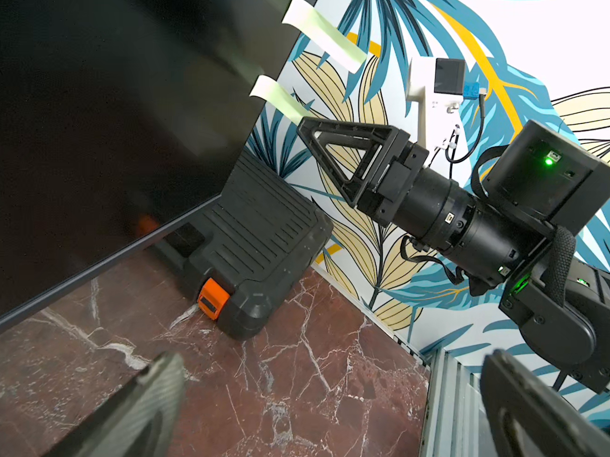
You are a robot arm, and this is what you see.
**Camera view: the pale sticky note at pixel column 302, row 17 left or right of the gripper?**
left

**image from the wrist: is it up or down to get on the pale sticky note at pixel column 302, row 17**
up

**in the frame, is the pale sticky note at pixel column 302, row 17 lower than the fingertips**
no

